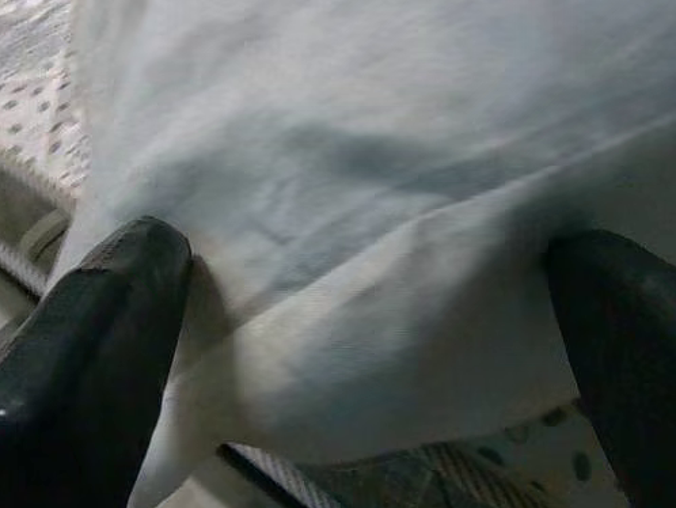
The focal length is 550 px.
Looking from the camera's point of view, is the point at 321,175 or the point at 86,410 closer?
the point at 86,410

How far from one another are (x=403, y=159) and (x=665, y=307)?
0.039m

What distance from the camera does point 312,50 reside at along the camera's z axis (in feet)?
0.303

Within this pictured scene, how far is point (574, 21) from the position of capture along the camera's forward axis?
8.0 centimetres

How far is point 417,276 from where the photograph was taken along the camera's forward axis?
0.082 meters

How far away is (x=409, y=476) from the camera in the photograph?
0.197 m

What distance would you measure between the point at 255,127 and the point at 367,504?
0.171 metres

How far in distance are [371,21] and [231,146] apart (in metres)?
0.032

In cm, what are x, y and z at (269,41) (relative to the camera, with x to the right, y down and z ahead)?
(-1.2, -3.8, 9.7)

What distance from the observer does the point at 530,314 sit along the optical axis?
0.328 ft

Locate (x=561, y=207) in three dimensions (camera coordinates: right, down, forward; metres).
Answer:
(0.034, -0.007, 0.084)

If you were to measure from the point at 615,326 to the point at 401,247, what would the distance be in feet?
0.104

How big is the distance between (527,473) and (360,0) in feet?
0.510

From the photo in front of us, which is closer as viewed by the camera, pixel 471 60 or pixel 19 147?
pixel 471 60

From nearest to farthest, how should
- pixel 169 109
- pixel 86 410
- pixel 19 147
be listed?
pixel 86 410, pixel 169 109, pixel 19 147

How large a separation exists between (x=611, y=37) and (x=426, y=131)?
30 mm

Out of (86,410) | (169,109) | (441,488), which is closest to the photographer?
(86,410)

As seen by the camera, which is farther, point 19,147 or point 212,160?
point 19,147

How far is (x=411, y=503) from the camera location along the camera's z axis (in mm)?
198

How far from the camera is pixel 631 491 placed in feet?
0.253

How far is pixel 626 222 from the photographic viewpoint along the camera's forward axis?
0.300ft

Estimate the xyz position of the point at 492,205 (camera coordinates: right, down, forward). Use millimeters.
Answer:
(22, -7, 80)

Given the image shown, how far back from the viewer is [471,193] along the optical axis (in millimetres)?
80
